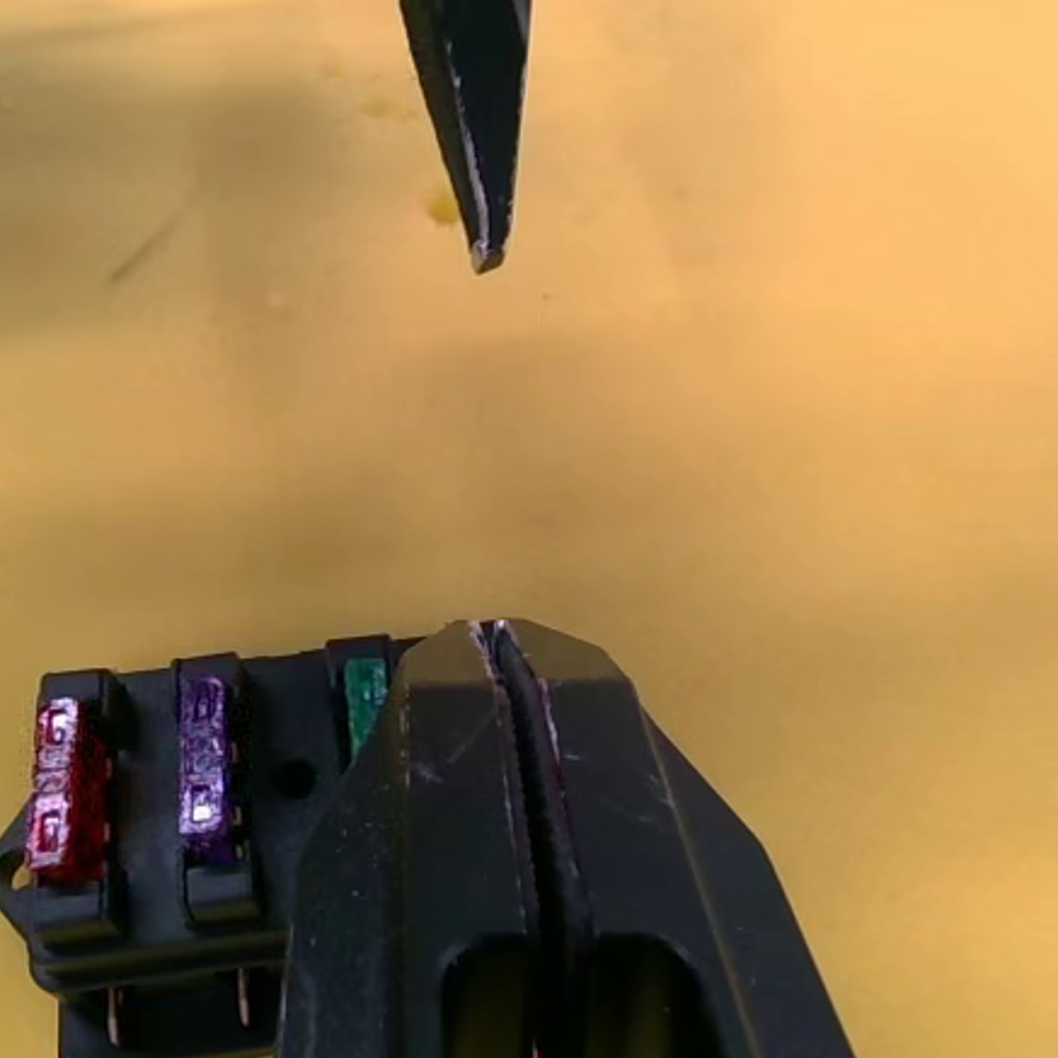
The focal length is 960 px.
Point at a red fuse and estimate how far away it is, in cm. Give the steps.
Location: (71, 829)
Edge pixels: (65, 885), (72, 699)
Apparent span = sqrt((72 - 65)**2 + (885 - 699)**2) = 186 px
Physical span ~ 2.1 cm
Depth = focal length * physical span / apparent span = 960 * 2.1 / 186 = 10.8 cm
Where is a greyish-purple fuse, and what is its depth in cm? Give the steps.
Location: (204, 696)
Edge pixels: (208, 679), (208, 860)
Apparent span = 860 - 679 = 181 px
Physical span ~ 2.0 cm
Depth = focal length * physical span / apparent span = 960 * 2.0 / 181 = 10.6 cm
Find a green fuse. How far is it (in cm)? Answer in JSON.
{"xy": [366, 671], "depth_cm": 11.2}
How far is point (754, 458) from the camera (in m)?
0.142
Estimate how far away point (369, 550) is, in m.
0.141
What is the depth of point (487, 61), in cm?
10.5
